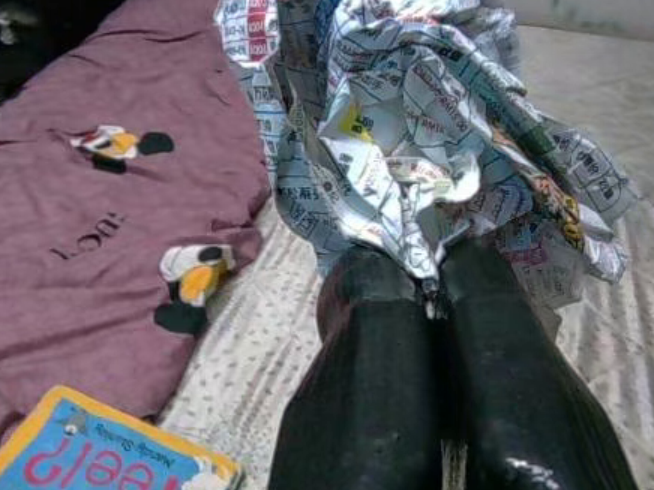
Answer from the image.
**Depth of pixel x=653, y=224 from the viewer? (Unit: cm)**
74.1 centimeters

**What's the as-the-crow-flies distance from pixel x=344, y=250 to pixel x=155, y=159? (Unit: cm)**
77.1 centimeters

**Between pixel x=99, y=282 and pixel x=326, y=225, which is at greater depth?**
pixel x=99, y=282

